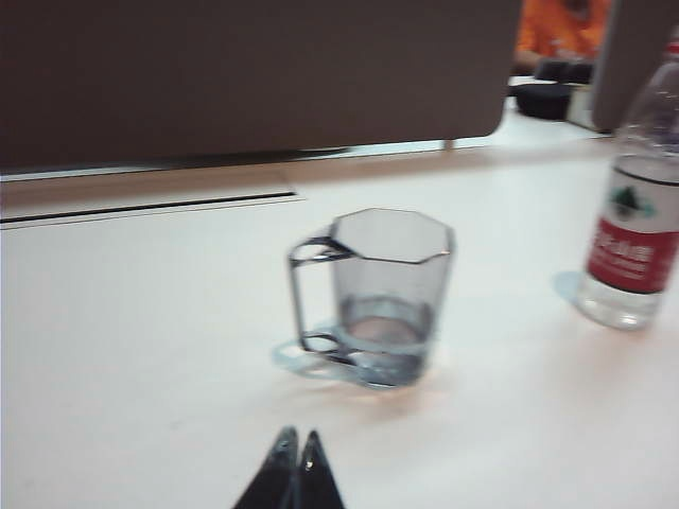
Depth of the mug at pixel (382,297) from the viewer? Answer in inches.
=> Along the camera's viewing axis, the mug at pixel (382,297) is 11.3 inches out.
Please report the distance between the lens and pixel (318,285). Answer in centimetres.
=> The distance from the camera to pixel (318,285) is 43.9 centimetres.
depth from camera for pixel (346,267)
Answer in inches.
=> Pixel (346,267) lies at roughly 11.2 inches from the camera.
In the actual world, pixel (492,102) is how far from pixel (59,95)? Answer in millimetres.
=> A string stretched from pixel (492,102) to pixel (59,95) would measure 639 millimetres.
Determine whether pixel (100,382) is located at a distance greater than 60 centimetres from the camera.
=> nope
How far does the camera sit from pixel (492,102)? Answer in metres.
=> Along the camera's viewing axis, pixel (492,102) is 0.816 metres out.
